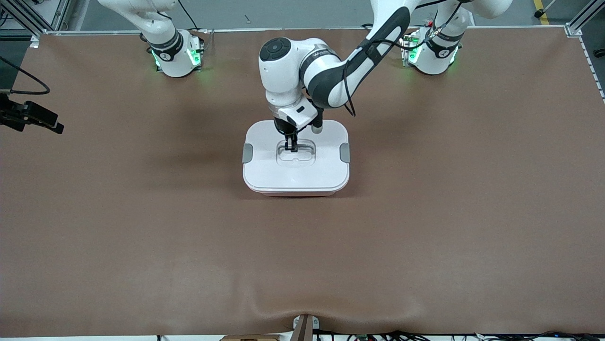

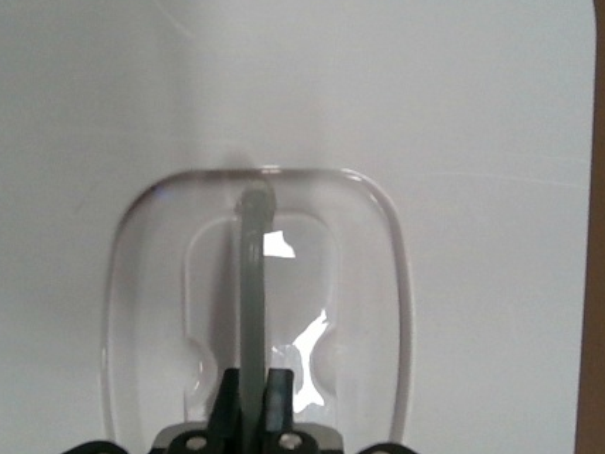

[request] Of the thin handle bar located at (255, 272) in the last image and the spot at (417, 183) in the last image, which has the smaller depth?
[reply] The thin handle bar located at (255, 272) in the last image.
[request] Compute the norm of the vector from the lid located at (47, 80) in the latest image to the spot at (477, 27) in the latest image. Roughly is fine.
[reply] 13 cm.
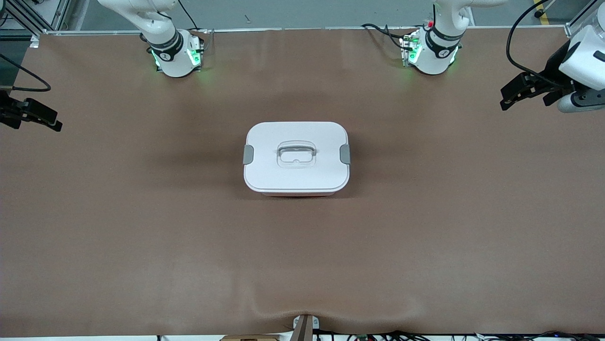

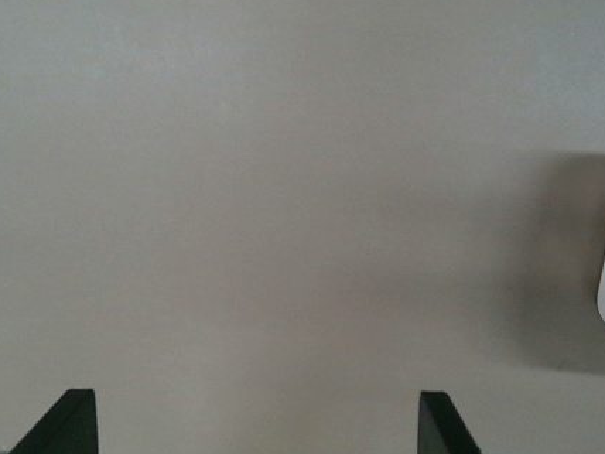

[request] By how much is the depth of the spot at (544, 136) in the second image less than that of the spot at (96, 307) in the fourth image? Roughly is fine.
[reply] 46 cm.
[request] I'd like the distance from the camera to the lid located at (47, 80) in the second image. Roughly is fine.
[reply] 15 cm.
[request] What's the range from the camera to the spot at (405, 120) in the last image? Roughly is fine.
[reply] 60 cm.
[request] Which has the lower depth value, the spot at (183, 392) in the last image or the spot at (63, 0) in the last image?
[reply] The spot at (63, 0) in the last image.
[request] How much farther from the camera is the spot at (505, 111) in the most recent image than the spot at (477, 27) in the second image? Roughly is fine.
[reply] 42 cm.
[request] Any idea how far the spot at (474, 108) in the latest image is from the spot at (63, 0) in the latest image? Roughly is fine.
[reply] 46 cm.
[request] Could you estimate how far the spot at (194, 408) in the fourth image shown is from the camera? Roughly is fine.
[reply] 67 cm.
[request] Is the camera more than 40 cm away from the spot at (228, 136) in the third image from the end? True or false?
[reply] False.
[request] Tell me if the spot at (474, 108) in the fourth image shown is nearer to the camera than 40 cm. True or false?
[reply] False.
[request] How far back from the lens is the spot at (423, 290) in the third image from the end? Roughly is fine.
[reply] 19 cm.
